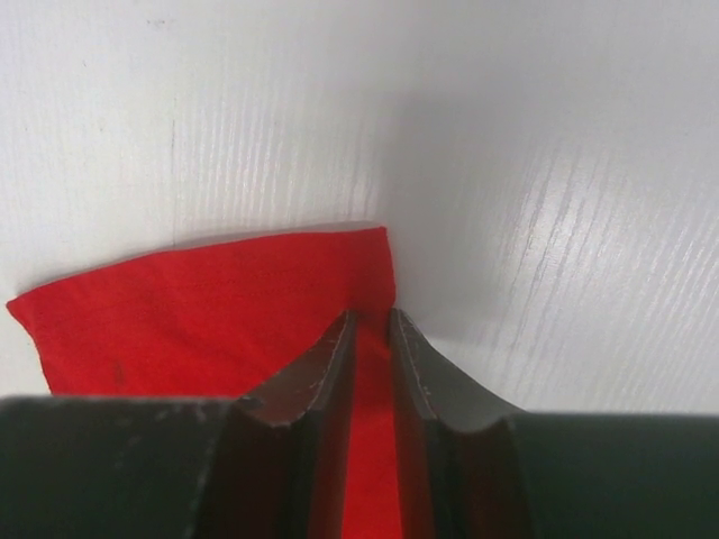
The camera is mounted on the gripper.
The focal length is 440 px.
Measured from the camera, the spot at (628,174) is 119 mm away.
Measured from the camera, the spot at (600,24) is 108 mm away.
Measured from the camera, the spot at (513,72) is 116 mm away.
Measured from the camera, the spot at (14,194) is 165 mm away.
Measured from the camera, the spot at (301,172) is 138 mm away.
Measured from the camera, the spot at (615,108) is 114 mm away.
